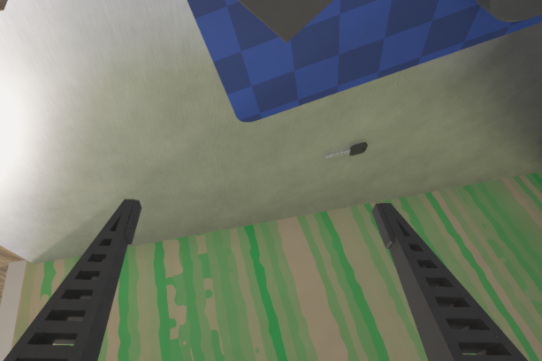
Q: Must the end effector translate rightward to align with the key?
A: Yep
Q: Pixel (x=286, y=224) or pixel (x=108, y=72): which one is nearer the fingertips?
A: Pixel (x=108, y=72)
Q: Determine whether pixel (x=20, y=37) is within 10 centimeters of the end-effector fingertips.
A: Nope
